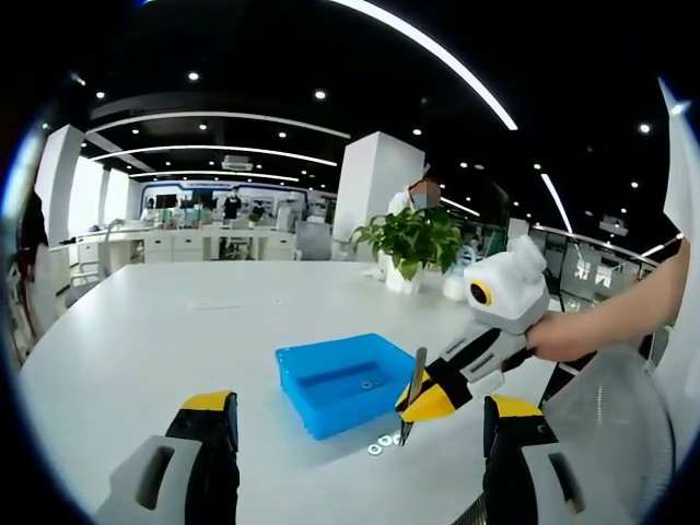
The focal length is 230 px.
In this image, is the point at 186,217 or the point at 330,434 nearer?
the point at 330,434

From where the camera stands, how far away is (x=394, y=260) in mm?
780

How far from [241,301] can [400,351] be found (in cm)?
43.3

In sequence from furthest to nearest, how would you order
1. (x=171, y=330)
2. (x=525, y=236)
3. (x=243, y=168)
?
(x=243, y=168) → (x=171, y=330) → (x=525, y=236)

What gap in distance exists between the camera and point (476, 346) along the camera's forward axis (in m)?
0.21

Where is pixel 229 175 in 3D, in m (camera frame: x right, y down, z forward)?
(-2.948, -2.425, 4.069)

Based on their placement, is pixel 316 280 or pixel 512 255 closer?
pixel 512 255

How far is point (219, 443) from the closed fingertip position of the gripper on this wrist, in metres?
0.08

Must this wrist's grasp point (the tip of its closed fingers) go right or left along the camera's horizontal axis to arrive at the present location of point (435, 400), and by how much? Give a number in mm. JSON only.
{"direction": "right", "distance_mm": 61}

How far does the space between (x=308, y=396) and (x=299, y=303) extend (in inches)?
13.91

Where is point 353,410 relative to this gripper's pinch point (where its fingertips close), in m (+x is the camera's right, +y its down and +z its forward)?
(-0.012, 0.074, 0.103)

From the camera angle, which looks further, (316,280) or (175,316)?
(316,280)

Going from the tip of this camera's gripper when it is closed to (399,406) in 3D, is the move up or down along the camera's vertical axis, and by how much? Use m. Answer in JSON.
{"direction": "down", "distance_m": 0.062}

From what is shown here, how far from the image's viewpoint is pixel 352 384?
0.31 m

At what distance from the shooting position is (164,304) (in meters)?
0.42

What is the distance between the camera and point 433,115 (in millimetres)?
2201

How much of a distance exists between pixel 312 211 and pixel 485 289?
4895mm

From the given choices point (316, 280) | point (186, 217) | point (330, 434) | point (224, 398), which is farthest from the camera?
point (186, 217)

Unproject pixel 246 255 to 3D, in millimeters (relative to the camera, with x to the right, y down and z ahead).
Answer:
(-2218, -567, 4010)

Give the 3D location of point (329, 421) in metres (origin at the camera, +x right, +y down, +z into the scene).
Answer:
(-0.033, 0.137, 0.201)

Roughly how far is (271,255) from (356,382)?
2571mm

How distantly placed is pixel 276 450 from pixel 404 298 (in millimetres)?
655

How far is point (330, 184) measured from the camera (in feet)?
15.27

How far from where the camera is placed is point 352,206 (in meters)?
3.28

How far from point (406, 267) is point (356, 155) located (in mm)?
3150

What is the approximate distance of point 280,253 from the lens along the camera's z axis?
2.61 meters

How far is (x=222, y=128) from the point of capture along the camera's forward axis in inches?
107.79
